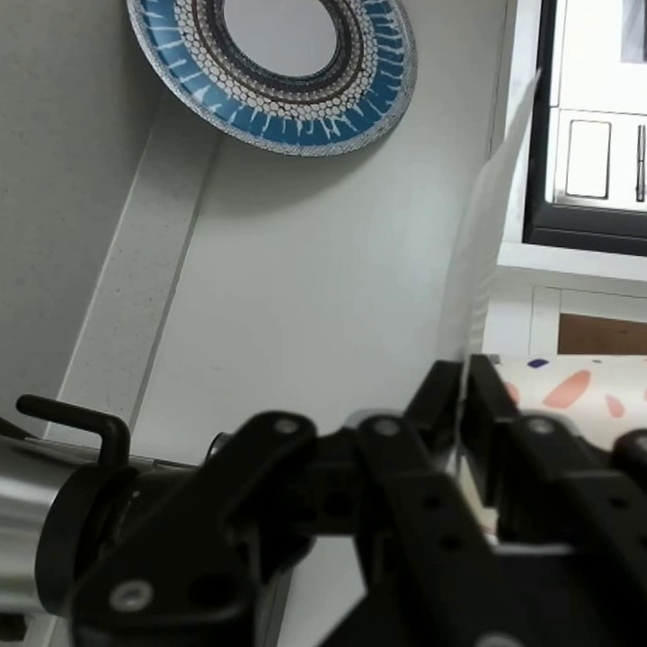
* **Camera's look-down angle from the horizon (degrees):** 11°
